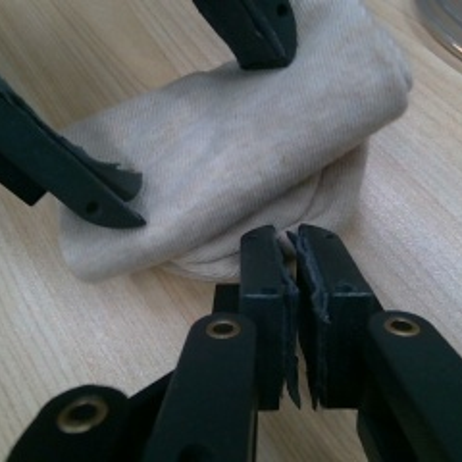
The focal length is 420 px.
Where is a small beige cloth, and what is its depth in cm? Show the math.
Location: (239, 139)
Edges: (64, 257), (405, 63)
Size in the image = √((405 − 64)² + (257 − 63)²) = 392 px
Real size ≈ 8.7 cm
Distance = focal length × real size / size in the image = 420 × 8.7 / 392 = 9.3 cm
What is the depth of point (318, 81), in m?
0.089
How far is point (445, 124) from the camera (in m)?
0.127
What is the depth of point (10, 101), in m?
0.074
